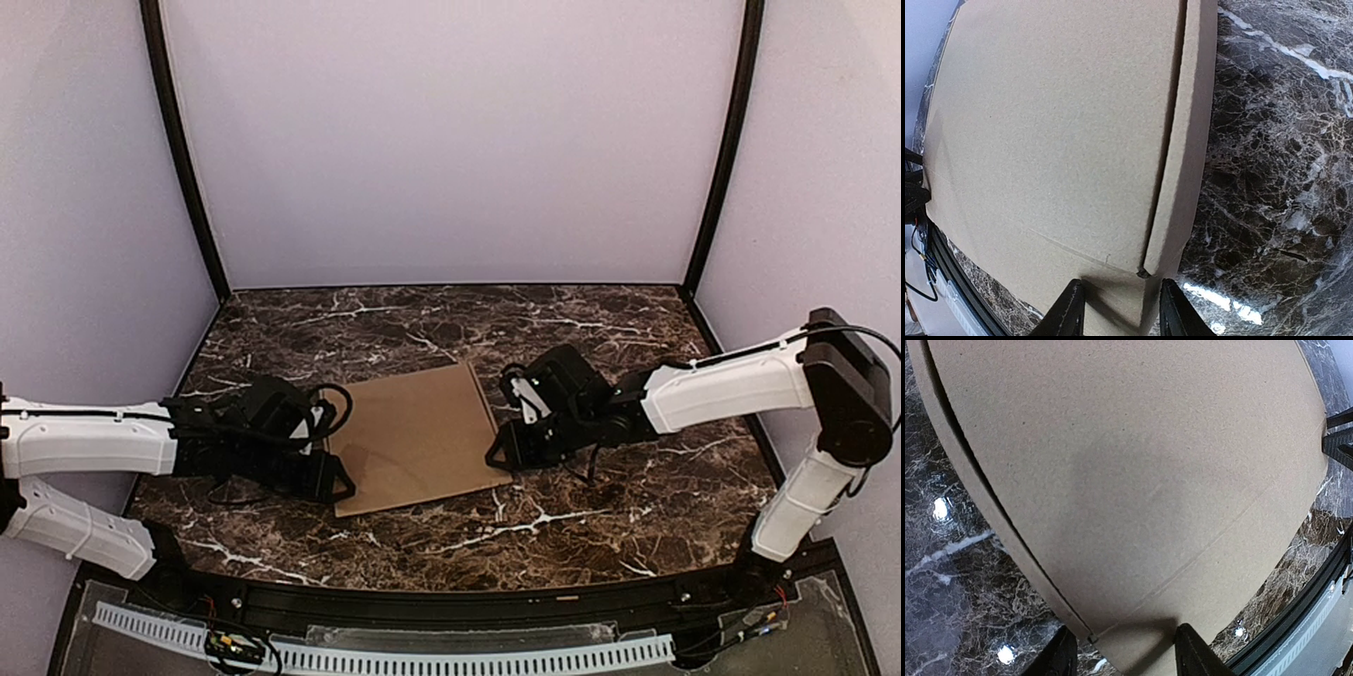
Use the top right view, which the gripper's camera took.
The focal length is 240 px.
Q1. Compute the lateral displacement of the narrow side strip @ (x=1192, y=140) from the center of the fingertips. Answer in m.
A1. 0.023 m right

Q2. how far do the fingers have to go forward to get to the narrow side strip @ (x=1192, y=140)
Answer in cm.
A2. 1.3 cm

